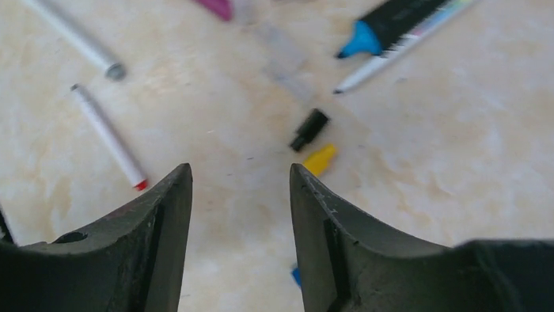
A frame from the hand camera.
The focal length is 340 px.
### Are the gripper fingertips closer than 8 in to the yellow cap at (319, 160)? Return a boolean.
true

### What's the z-distance of the black cap at (309, 130) from the camera?
In this image, the depth of the black cap at (309, 130) is roughly 9.3 in.

### How should I move, left or right, to get my gripper in line with the black cap at (309, 130)?
In the photo, the black cap at (309, 130) is found to the right of the gripper.

